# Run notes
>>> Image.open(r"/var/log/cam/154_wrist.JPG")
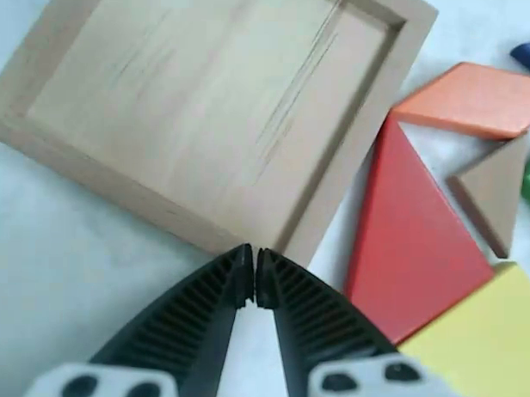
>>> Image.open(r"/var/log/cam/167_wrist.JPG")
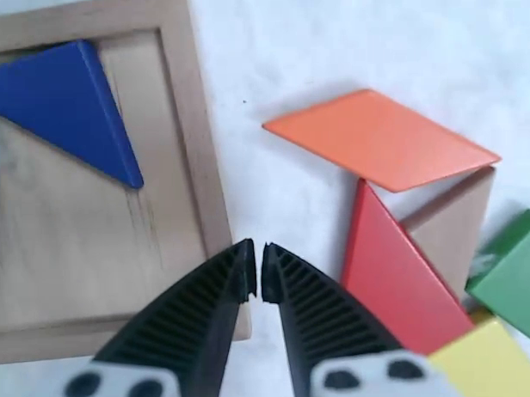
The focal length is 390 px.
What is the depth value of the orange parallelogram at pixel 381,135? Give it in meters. 0.125
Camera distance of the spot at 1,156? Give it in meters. 0.140
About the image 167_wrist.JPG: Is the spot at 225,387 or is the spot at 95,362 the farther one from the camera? spot at 225,387
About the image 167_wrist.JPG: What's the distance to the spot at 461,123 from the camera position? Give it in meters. 0.128
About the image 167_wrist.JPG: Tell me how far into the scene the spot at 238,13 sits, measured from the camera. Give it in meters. 0.124
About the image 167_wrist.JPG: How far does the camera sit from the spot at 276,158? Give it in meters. 0.136
